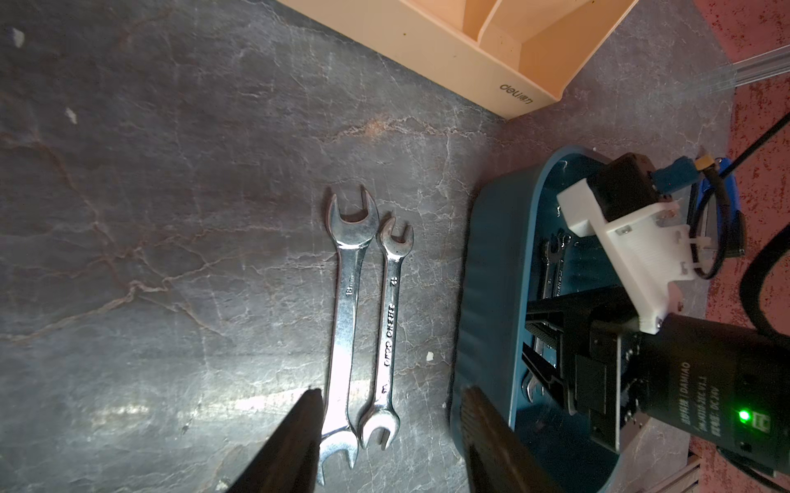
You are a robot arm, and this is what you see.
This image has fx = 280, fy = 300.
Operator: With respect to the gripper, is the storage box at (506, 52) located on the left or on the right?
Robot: Right!
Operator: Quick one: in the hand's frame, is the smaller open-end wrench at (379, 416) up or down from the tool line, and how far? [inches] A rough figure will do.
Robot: Move 4 inches down.
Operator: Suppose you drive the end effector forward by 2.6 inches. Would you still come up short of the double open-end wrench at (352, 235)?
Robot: yes
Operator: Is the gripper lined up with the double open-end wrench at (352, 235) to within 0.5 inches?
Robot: no
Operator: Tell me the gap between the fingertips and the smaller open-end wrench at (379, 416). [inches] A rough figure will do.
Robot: Estimated at 5 inches.
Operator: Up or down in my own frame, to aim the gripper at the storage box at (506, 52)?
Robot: It's up in the gripper's frame.
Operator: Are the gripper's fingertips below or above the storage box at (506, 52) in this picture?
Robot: In the picture, the gripper's fingertips are below the storage box at (506, 52).
